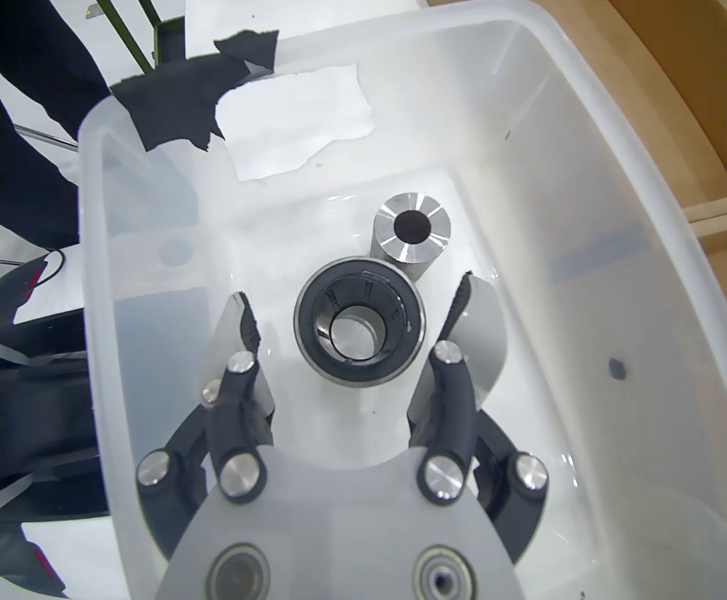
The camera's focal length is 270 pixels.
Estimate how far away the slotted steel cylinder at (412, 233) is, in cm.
13.3
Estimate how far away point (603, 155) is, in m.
0.10
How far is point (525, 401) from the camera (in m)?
0.16
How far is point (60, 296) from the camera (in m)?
0.44
